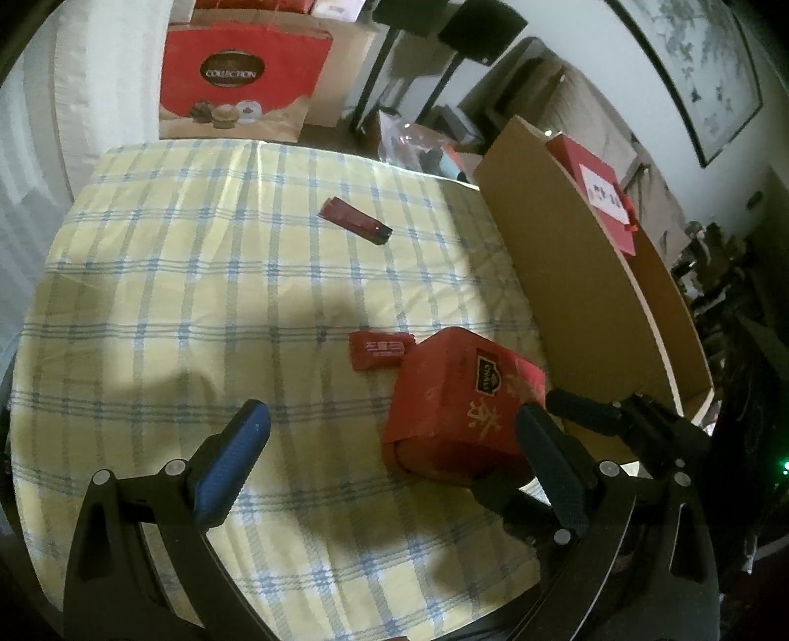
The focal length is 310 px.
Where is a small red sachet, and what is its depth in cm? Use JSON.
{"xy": [378, 349], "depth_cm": 18.9}
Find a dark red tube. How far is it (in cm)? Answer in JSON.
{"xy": [356, 221], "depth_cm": 22.9}
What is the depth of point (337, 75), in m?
0.471
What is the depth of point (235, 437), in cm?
8.3
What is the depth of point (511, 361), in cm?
15.2
